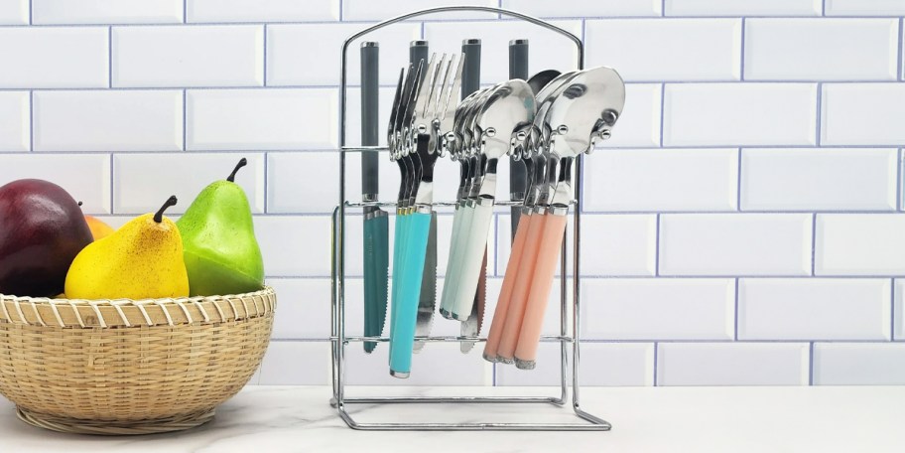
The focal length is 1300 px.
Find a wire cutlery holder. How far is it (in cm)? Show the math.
Position in the image: (566, 295)
Edge pixels: (384, 21), (494, 429)
Apparent span = √((494 − 384)² + (429 − 21)²) = 423 px
Real span ≈ 28.0 cm
Depth = focal length × real span ÷ apparent span = 1300 × 28.0 ÷ 423 = 86.1 cm
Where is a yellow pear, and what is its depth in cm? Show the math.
Position in the image: (132, 262)
Edge pixels: (65, 285), (182, 244)
Apparent span = √((182 − 65)² + (285 − 244)²) = 124 px
Real span ≈ 7.4 cm
Depth = focal length × real span ÷ apparent span = 1300 × 7.4 ÷ 124 = 77.6 cm
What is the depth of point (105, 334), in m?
0.758
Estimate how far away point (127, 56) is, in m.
0.956
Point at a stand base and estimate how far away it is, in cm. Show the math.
Position in the image: (470, 426)
Edge pixels: (329, 402), (611, 426)
Apparent span = √((611 − 329)² + (426 − 402)²) = 283 px
Real span ≈ 17.9 cm
Depth = focal length × real span ÷ apparent span = 1300 × 17.9 ÷ 283 = 82.2 cm
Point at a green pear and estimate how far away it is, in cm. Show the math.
Position in the image: (221, 241)
Edge pixels: (217, 181), (223, 293)
Apparent span = √((223 − 217)² + (293 − 181)²) = 112 px
Real span ≈ 7.2 cm
Depth = focal length × real span ÷ apparent span = 1300 × 7.2 ÷ 112 = 83.6 cm
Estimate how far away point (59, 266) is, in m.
0.809
